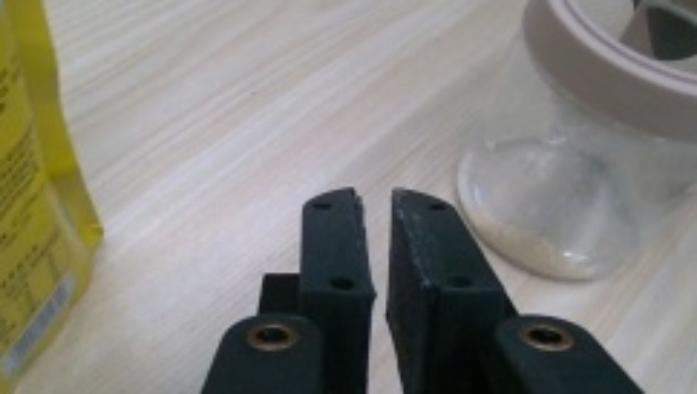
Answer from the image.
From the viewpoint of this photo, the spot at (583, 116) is 0.190 m away.
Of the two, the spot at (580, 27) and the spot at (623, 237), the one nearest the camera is the spot at (580, 27).
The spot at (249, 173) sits 0.250 m from the camera.
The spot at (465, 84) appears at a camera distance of 0.307 m.
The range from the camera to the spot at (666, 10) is 0.220 m.
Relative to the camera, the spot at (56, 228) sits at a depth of 0.169 m.
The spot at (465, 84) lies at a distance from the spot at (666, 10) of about 0.102 m.
